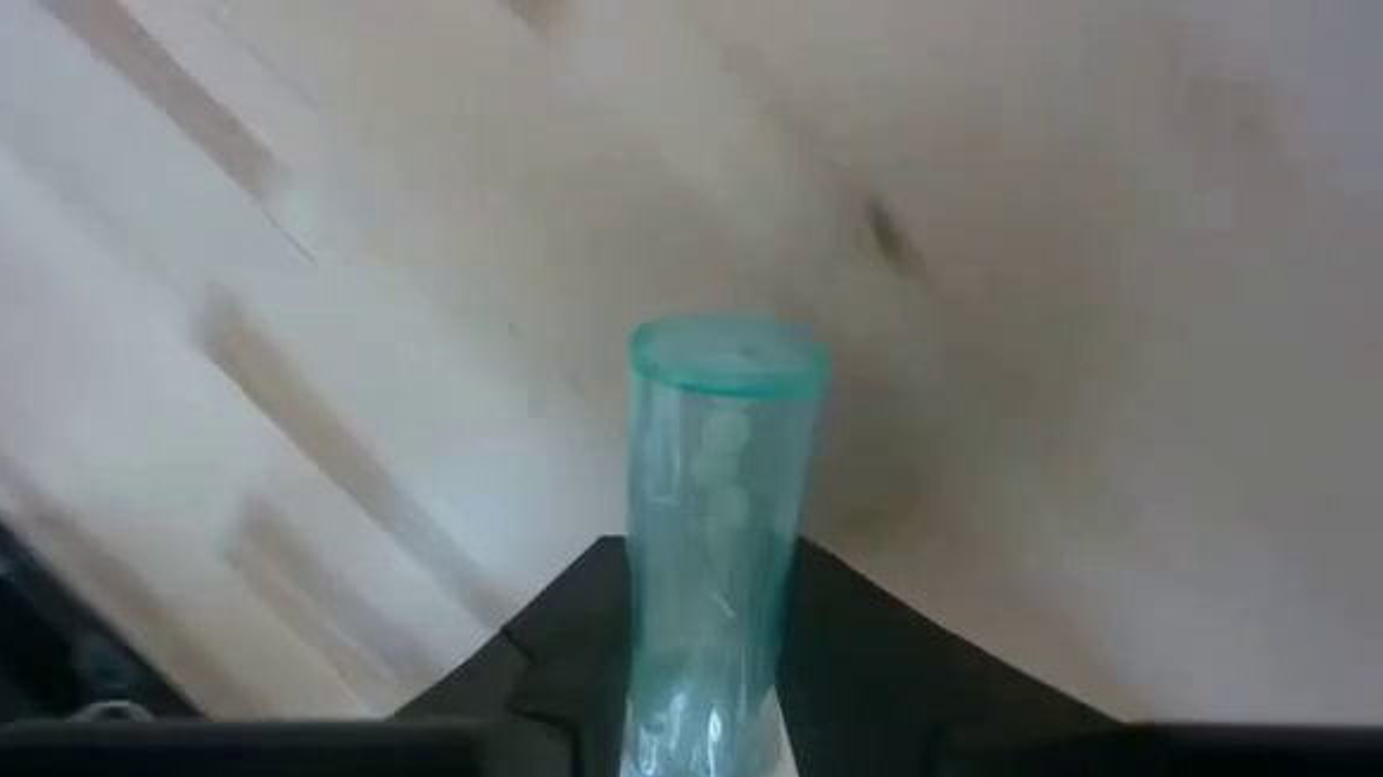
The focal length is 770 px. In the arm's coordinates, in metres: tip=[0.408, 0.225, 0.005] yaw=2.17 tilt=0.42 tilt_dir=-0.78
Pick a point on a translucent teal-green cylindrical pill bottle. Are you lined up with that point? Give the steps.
Translucent teal-green cylindrical pill bottle: pixel (714, 569)
Where the gripper would land: (700, 563)
Offset right in the image ≈ 0.005 m
Offset up in the image ≈ 0.009 m
Image right, in the arm's axes = (cos(yaw), sin(yaw)) = (cos(2.17), sin(2.17)) = (-0.564, 0.826)
Image up, in the arm's axes = (-sin(yaw), cos(yaw)) = (-0.826, -0.564)
Move = offset right · image right + offset up · image up = 0.005 · (-0.564, 0.826) + 0.009 · (-0.826, -0.564) = (-0.010, -0.001) m
New position = tip + move = (0.408, 0.225) + (-0.010, -0.001) = (0.398, 0.224) m
Length of the move = √((-0.010)² + (-0.001)²) = 0.010 m
Lined up (within 0.02 m)? 0.010 < 0.02, so yes
